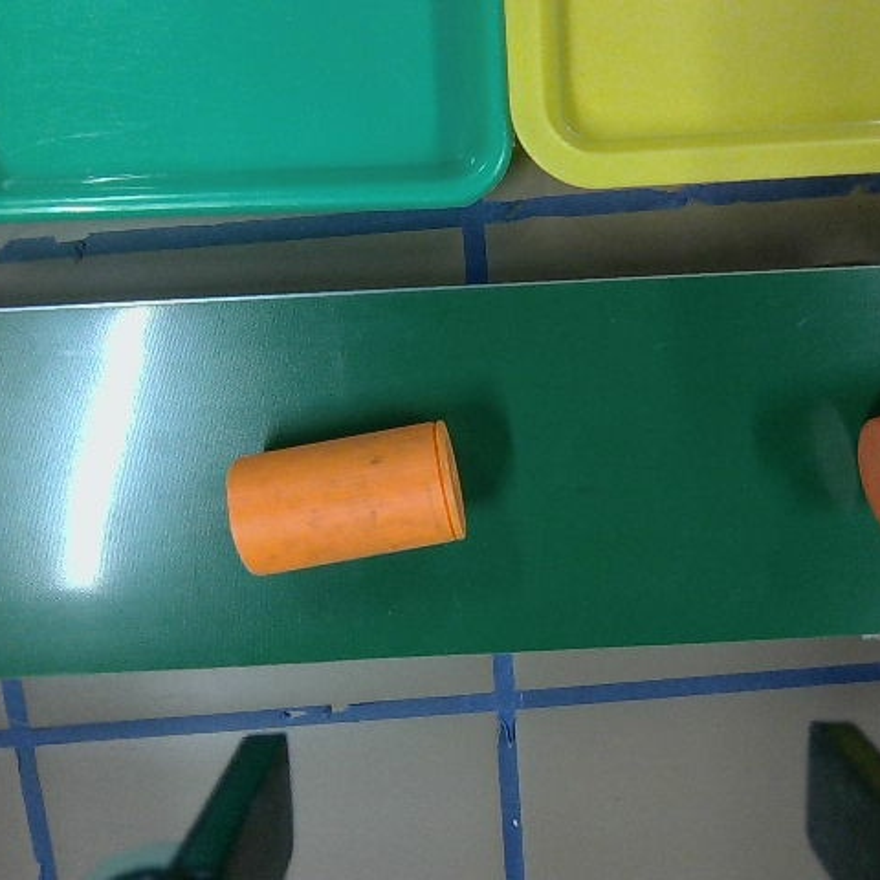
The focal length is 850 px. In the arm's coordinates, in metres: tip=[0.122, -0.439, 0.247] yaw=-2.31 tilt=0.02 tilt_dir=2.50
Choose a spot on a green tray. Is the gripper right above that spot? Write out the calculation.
Green tray: pixel (116, 109)
Spot straight below the gripper: (511, 532)
Gap right in the picture ≈ -0.171 m
Gap up in the picture ≈ 0.181 m
Picture right, in the arm's axes = (cos(yaw), sin(yaw)) = (cos(-2.31), sin(-2.31)) = (-0.674, -0.739)
Picture up, in the arm's axes = (-sin(yaw), cos(yaw)) = (0.739, -0.674)
Move = gap right × picture right + gap up × picture up = -0.171 × (-0.674, -0.739) + 0.181 × (0.739, -0.674) = (0.249, 0.004) m
Goal = tip + move = (0.122, -0.439) + (0.249, 0.004) = (0.371, -0.435) m
Distance to move = √(0.249² + 0.004²) = 0.249 m
Lined up (within 0.02 m)? 0.249 ≥ 0.02, so no
